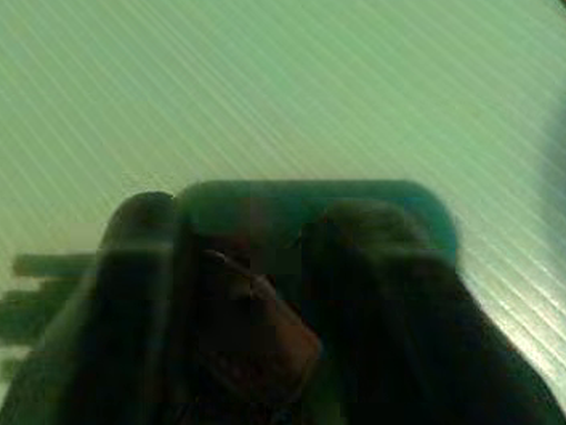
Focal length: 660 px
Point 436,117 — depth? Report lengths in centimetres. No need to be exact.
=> 12 cm.
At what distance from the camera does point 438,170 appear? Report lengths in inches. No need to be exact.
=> 5 in.
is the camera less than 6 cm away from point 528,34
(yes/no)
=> No.
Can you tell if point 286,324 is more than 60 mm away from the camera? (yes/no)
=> Yes.
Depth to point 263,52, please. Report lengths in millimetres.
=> 127 mm.
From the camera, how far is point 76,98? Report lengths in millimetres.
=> 127 mm.
